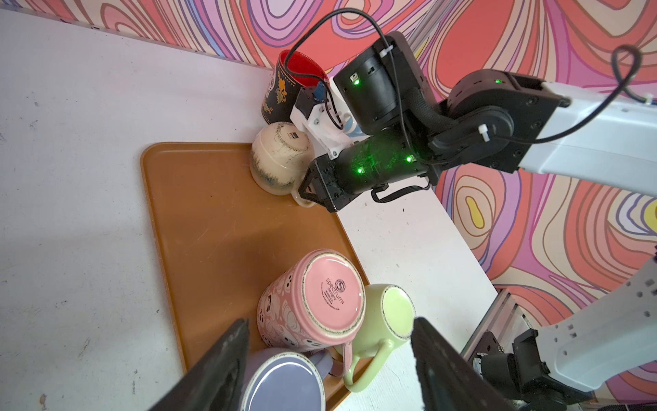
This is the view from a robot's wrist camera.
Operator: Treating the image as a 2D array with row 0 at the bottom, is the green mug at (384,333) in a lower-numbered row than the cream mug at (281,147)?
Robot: yes
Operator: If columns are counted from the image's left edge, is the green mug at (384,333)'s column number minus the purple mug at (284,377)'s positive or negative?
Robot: positive
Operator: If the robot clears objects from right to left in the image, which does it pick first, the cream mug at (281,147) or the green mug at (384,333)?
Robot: the green mug
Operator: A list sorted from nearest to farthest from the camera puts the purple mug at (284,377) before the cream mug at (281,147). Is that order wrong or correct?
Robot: correct
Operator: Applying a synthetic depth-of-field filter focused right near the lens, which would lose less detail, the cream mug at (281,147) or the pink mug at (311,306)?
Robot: the pink mug
